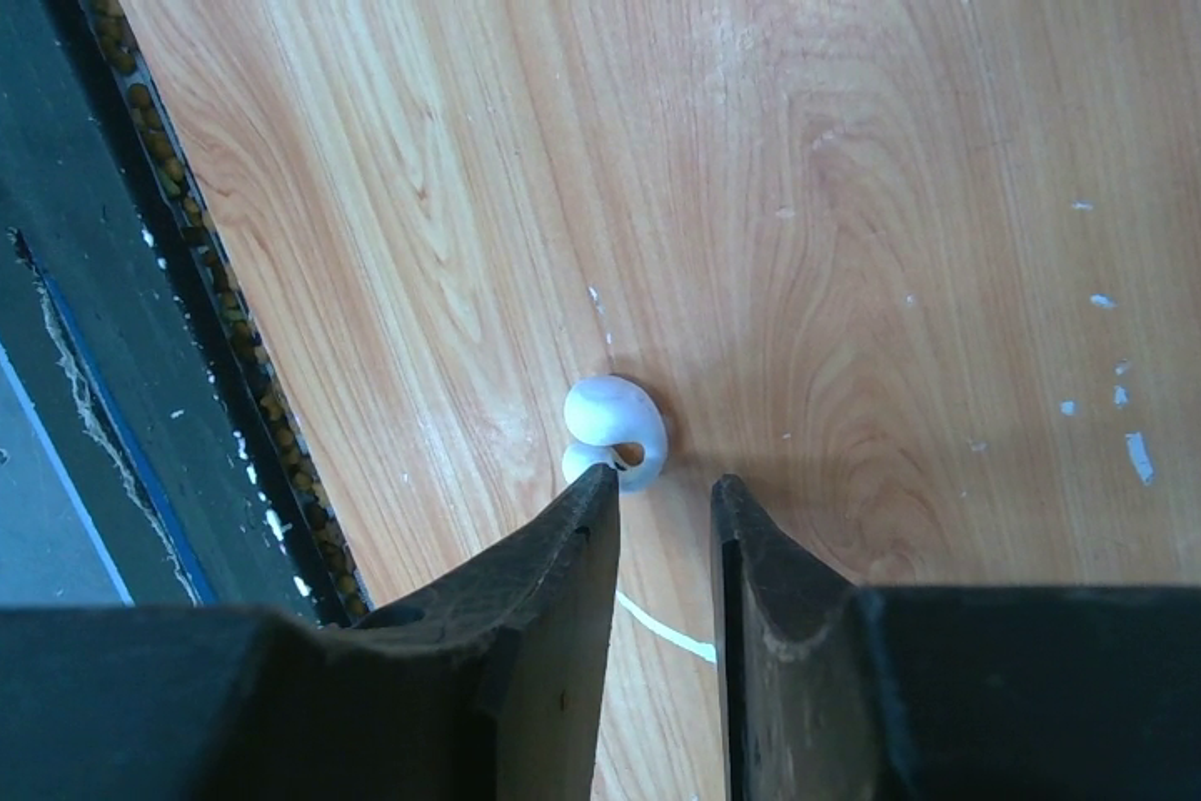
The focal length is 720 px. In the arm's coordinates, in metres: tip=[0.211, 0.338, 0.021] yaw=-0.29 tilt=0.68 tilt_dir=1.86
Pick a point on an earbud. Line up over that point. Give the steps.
Earbud: at (616, 431)
Going straight down, the gripper lands at: (678, 469)
Gap right in the picture: about -0.010 m
Gap up in the picture: about 0.010 m
Picture right, in the arm's axes = (cos(yaw), sin(yaw)) = (cos(-0.29), sin(-0.29)) = (0.958, -0.286)
Picture up, in the arm's axes = (-sin(yaw), cos(yaw)) = (0.286, 0.958)
Move = gap right * picture right + gap up * picture up = -0.010 * (0.958, -0.286) + 0.010 * (0.286, 0.958) = (-0.007, 0.012) m
Goal = tip + move = (0.211, 0.338) + (-0.007, 0.012) = (0.204, 0.350) m
Length of the move = sqrt((-0.007)^2 + 0.012^2) = 0.014 m
Lined up before the move (within 0.02 m)? 0.014 < 0.02, so yes
